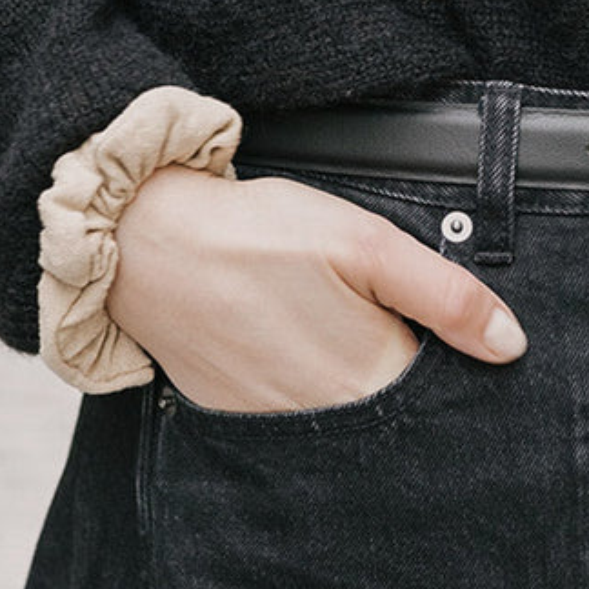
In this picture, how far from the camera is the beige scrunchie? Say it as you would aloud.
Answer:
Eighty-five centimetres
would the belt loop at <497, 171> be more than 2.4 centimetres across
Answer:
No
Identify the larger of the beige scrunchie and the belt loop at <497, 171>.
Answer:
The beige scrunchie
